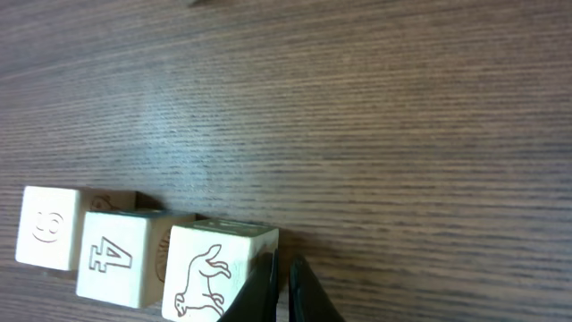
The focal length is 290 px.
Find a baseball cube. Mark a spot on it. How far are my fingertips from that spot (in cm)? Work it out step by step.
Where the fingertips would meet: pixel (282, 266), depth ≈ 9.5 cm
Baseball cube: pixel (54, 206), depth ≈ 11.0 cm
Ahead = object depth - fingertip depth = 11.0 - 9.5 = 1.5 cm
Right of the fingertips ≈ -8.8 cm
Down from the fingertips ≈ -1.7 cm
Distance = sqrt(ahead^2 + right^2 + down^2) = sqrt(1.5^2 + (-8.8)^2 + (-1.7)^2) = 9.1 cm
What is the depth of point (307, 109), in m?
0.119
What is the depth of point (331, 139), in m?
0.115
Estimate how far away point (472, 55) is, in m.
0.105
